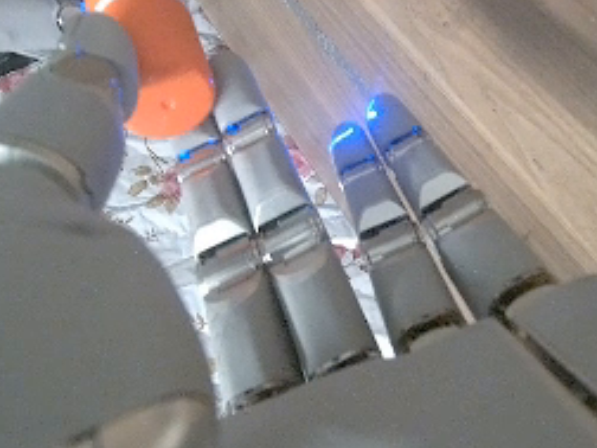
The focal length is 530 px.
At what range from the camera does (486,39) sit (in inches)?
9.18

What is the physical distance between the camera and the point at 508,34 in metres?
0.219

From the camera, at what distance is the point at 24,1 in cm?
16.7

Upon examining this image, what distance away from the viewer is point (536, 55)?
0.209m

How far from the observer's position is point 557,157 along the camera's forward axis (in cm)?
22.7

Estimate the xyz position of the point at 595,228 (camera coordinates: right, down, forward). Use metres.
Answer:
(0.133, 0.002, 0.228)

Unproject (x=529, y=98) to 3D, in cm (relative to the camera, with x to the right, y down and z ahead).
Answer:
(10.2, -5.0, 22.6)

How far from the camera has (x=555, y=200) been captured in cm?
24.4

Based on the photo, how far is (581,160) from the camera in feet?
0.704

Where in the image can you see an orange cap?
(152, 46)

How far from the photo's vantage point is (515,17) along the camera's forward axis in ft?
0.688
